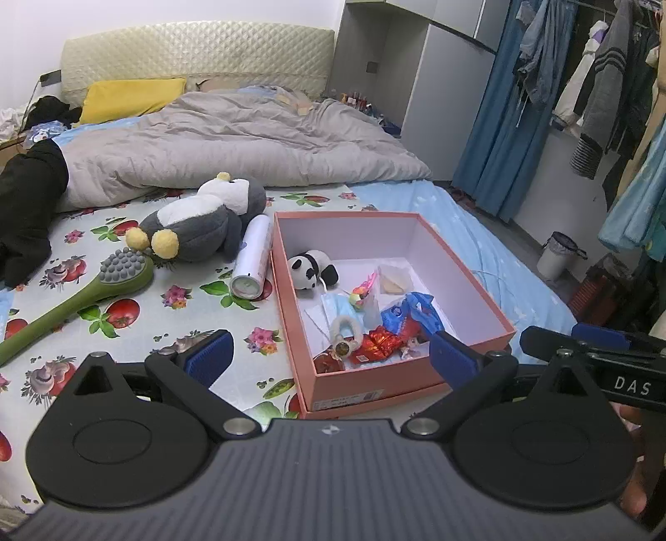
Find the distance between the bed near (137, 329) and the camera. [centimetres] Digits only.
43.5
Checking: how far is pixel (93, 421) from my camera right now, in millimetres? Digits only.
48
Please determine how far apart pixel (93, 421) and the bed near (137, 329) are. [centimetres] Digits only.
47.7
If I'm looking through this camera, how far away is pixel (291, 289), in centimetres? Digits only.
41.0
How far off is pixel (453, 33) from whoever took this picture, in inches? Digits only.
61.7
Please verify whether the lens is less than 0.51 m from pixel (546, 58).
no
